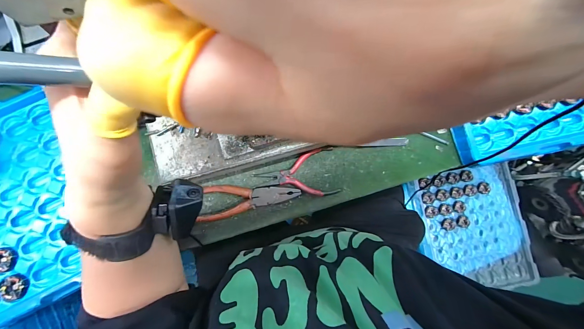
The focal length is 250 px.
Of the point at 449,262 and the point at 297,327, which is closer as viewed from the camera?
the point at 297,327

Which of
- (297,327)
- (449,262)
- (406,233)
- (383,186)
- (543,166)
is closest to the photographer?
(297,327)

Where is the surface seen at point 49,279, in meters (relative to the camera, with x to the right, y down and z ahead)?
(-0.327, 0.156, 0.333)

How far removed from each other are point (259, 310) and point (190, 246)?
0.531 ft

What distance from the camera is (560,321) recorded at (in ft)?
0.543

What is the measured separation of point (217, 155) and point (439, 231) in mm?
617

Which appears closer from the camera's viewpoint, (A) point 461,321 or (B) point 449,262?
(A) point 461,321

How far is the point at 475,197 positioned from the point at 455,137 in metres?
0.408

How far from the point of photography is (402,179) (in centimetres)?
36.8

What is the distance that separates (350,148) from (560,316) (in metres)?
0.261

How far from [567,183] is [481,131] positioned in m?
0.502

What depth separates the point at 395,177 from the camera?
367 mm

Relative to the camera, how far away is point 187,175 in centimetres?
31.2

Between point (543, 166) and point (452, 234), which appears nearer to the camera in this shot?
point (452, 234)

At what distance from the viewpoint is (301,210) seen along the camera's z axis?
36.7cm

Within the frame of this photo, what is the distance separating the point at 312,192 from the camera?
1.169ft

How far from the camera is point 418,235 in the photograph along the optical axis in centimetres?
51.8

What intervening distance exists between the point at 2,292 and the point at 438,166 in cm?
62.6

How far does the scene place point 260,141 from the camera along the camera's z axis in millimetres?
288

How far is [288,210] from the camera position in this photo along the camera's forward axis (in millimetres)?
363

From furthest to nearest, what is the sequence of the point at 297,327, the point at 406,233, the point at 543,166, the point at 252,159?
the point at 543,166 → the point at 406,233 → the point at 252,159 → the point at 297,327

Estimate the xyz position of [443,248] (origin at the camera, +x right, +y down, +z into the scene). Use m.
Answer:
(0.398, 0.221, 0.650)

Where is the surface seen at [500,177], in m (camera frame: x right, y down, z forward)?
(0.569, 0.036, 0.674)
